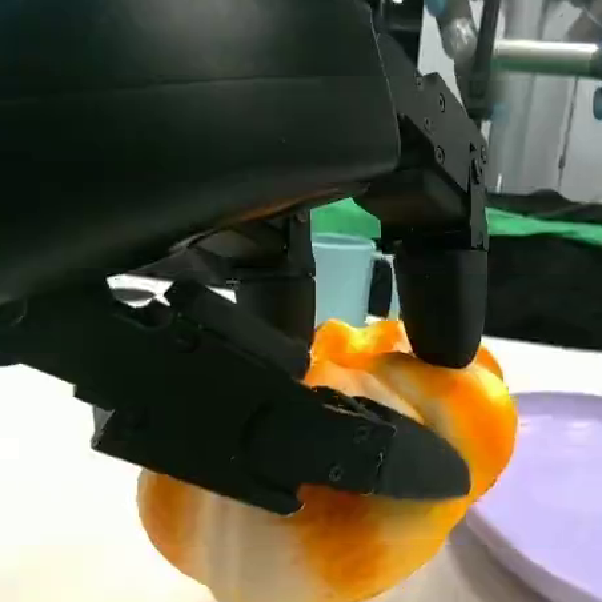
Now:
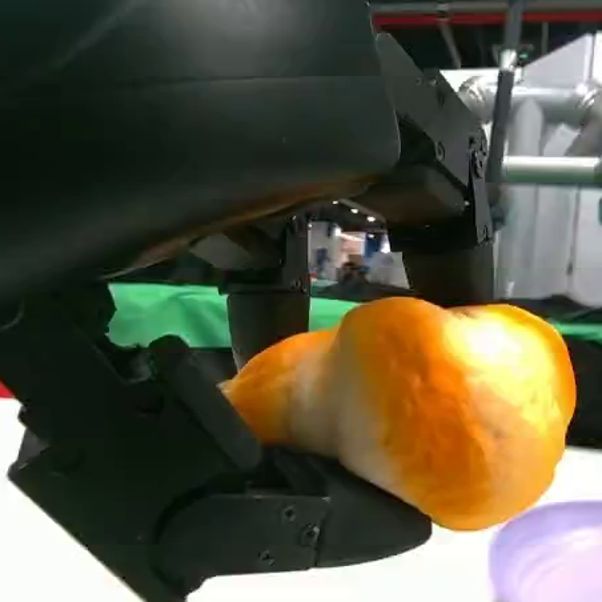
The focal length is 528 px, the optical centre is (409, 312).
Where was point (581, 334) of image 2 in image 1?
[561, 232]
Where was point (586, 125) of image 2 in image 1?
[591, 2]
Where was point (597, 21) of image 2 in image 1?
out of view
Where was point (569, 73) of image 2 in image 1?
out of view
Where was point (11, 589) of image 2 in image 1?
[25, 459]
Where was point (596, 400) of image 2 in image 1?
[570, 297]
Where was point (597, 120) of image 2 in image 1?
out of view
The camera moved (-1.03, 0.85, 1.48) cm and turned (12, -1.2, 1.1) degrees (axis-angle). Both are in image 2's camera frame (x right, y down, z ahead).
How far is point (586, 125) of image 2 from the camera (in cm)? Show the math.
Match in image 1: (591, 2)
Lens distortion: too large to triangulate
Depth by eye ≈ 162.9 cm
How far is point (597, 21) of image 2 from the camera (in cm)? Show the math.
Match in image 1: out of view, so can't triangulate
Depth by eye ≈ 377.6 cm
